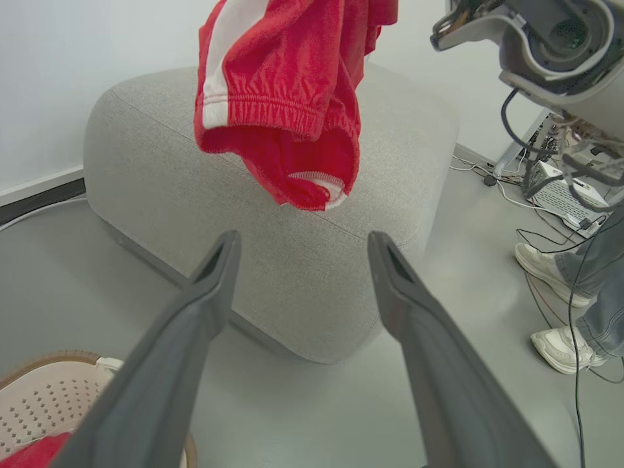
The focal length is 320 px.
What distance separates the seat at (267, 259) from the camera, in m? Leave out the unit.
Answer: 0.378
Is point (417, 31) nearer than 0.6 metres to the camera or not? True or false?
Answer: false
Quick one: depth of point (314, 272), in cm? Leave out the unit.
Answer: 36.2
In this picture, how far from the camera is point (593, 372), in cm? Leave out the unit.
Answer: 75.0
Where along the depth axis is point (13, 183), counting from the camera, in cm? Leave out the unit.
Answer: 50.2
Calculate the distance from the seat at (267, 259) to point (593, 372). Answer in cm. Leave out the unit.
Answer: 84.3
